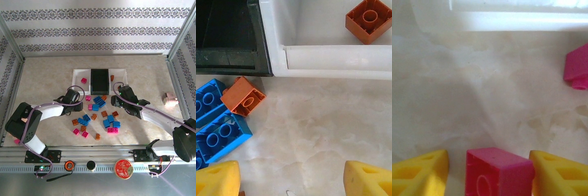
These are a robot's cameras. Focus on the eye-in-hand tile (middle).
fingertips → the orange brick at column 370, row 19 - 16.0 centimeters
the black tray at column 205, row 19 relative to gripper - left: 10.8 centimeters, up: 5.2 centimeters, forward: 19.9 centimeters
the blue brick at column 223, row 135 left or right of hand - left
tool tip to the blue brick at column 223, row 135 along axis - 8.6 centimeters
